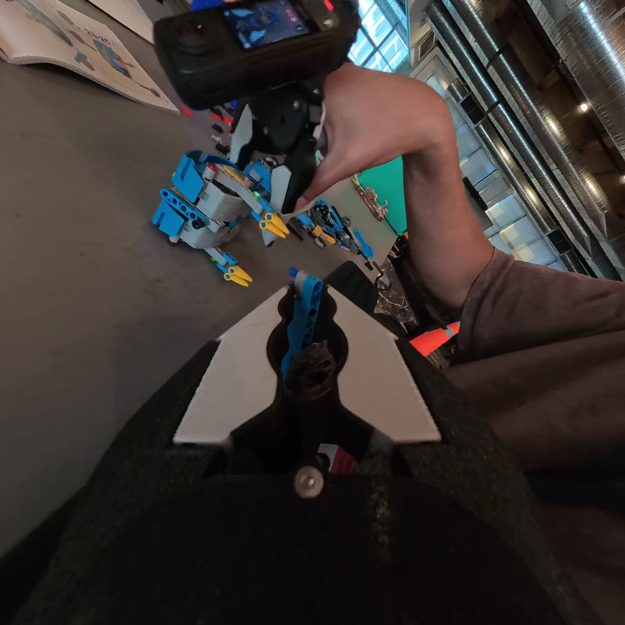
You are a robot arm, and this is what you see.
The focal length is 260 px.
Q: Estimate the camera's range to the spot at 295,193. In cm, please. Answer in a sentence.
A: The spot at 295,193 lies at roughly 23.4cm from the camera.
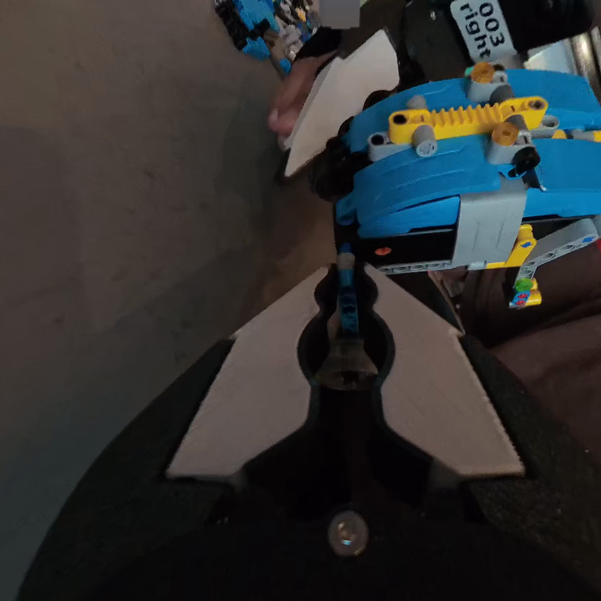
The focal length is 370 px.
Q: Estimate the camera's range to the spot at 297,372. In cm, please. Answer in a sentence.
A: The spot at 297,372 lies at roughly 8.5cm from the camera.
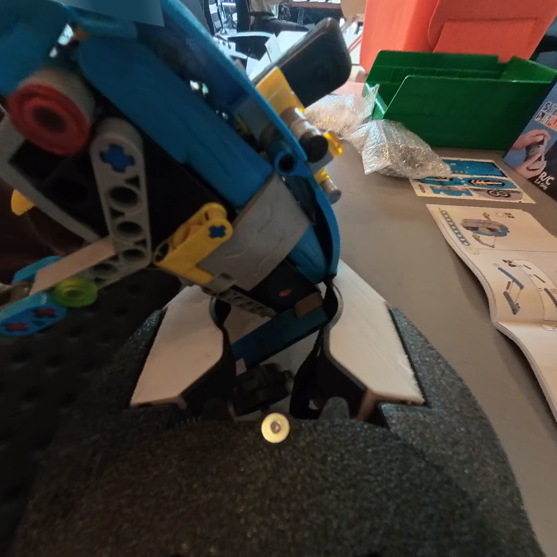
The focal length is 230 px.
Q: Estimate the camera's range to the spot at 529,495. In cm, please. Answer in a sentence.
A: The spot at 529,495 lies at roughly 14.2cm from the camera.
